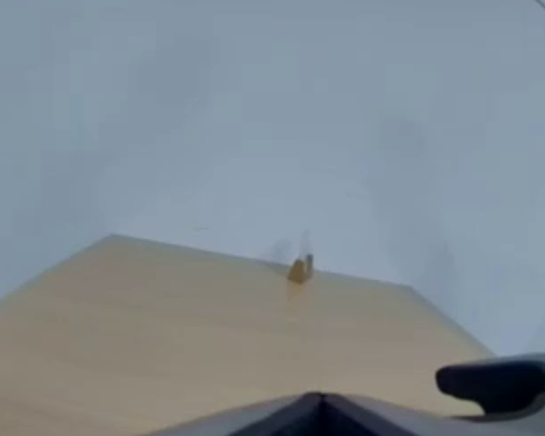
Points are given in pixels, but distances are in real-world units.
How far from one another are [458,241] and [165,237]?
93.4cm

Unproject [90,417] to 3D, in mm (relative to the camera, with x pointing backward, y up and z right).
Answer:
(-196, -182, -183)

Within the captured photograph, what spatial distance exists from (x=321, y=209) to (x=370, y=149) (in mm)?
218

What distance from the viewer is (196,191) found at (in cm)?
71.1

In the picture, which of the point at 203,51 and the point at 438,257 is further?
the point at 438,257

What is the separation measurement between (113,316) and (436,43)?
104.9cm

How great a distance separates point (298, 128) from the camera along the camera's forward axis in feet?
2.325

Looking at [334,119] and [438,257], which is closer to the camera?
[334,119]

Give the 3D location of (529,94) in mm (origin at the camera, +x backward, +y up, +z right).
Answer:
(-735, 516, 936)

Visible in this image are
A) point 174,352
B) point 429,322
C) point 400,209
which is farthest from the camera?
point 400,209

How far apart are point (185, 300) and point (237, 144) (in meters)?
0.417

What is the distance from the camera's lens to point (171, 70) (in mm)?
654

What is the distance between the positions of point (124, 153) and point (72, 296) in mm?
421

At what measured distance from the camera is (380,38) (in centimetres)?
67.8

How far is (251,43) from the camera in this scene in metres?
0.659

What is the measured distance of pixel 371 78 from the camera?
697 mm

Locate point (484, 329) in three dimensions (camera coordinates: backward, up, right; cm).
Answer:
(-89.5, -45.9, 92.0)

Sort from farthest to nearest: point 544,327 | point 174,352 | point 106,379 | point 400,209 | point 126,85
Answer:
point 544,327 → point 400,209 → point 126,85 → point 174,352 → point 106,379

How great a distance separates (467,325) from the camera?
2.877ft

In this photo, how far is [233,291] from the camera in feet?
1.760

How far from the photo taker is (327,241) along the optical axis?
76.8cm

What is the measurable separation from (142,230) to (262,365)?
535 mm

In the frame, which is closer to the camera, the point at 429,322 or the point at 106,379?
the point at 106,379
